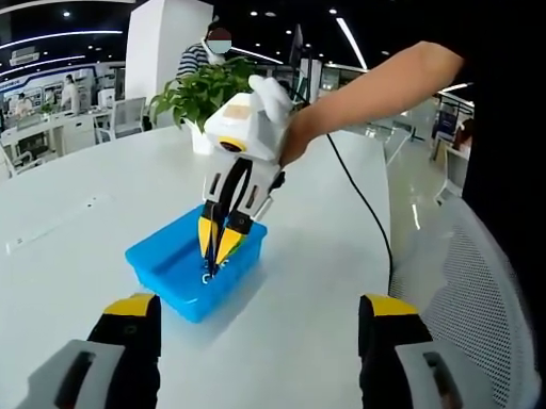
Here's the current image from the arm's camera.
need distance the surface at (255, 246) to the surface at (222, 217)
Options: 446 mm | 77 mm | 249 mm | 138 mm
77 mm
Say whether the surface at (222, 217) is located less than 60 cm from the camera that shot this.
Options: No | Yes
Yes
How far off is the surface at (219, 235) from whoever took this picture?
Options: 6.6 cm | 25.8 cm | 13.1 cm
25.8 cm
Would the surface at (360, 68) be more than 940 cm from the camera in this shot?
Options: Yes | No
No
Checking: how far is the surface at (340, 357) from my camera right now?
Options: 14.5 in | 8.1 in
8.1 in
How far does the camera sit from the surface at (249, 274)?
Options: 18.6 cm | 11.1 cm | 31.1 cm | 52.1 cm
31.1 cm
